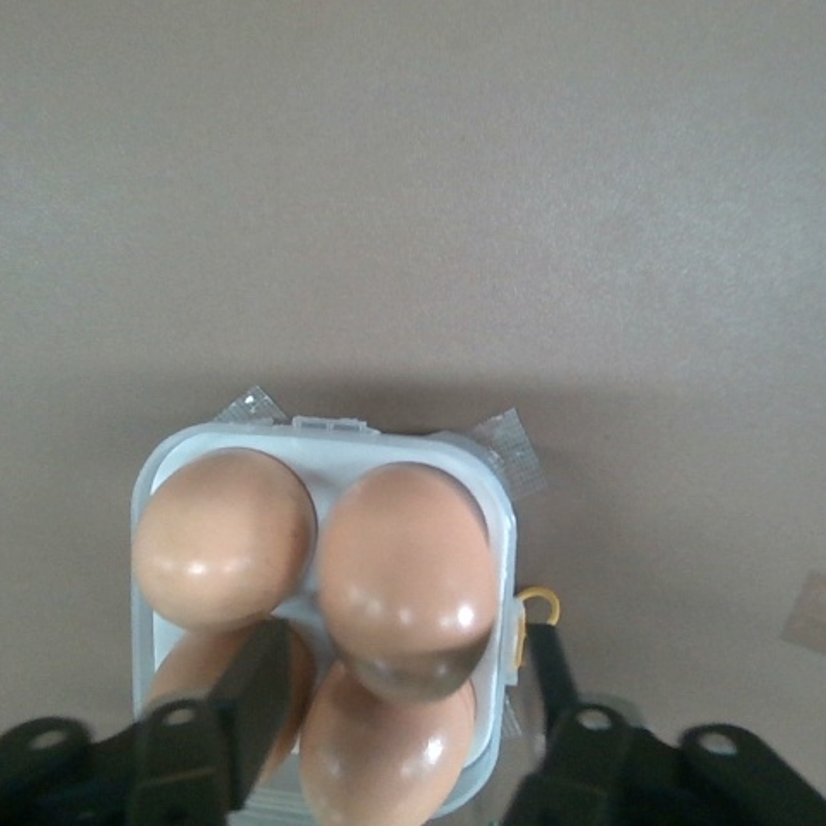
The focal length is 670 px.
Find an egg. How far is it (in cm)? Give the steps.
Pixel: (388, 742)
Opposite edges: (302, 738), (463, 764)
Span in the image = sqrt((463 - 302)^2 + (764 - 738)^2) = 163 px
Physical span: about 3.8 cm
Depth = focal length * physical span / span in the image = 670 * 3.8 / 163 = 15.6 cm
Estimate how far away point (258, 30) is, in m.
0.194
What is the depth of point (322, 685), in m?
0.167
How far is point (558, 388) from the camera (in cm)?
19.7
